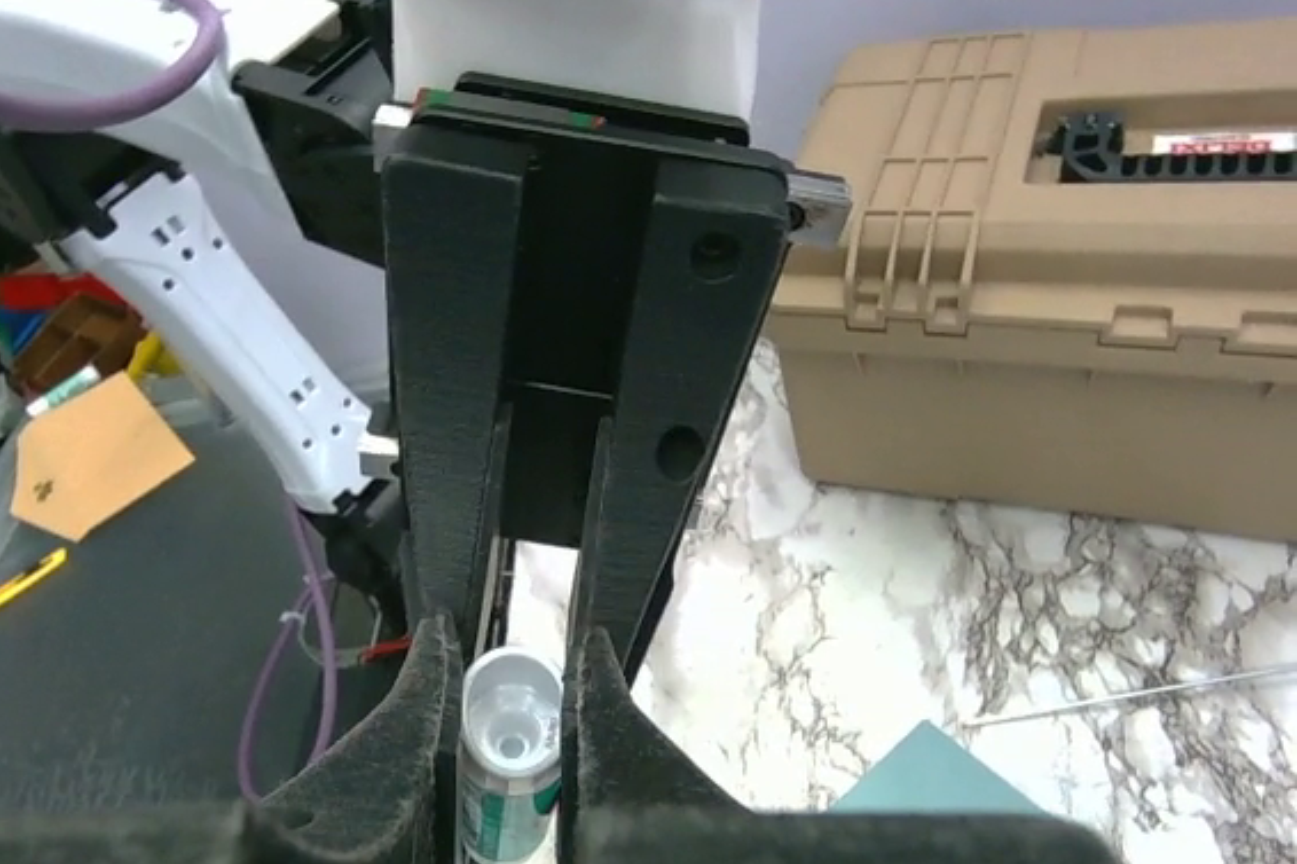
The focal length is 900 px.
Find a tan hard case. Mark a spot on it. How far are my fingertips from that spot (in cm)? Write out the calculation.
Where the fingertips would meet: at (535, 644), depth ≈ 14.9 cm
Tan hard case: at (1025, 338), depth ≈ 43.7 cm
Forward = object depth − fingertip depth = 43.7 − 14.9 = 28.8 cm
Right of the fingertips ≈ 22.9 cm
Down from the fingertips ≈ -11.2 cm
Straight-line distance = √(forward² + right² + down²) = √(28.8² + 22.9² + (-11.2)²) = 38.5 cm
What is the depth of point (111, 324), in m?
2.325
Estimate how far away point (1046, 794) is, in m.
0.465
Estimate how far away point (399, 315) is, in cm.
14.4
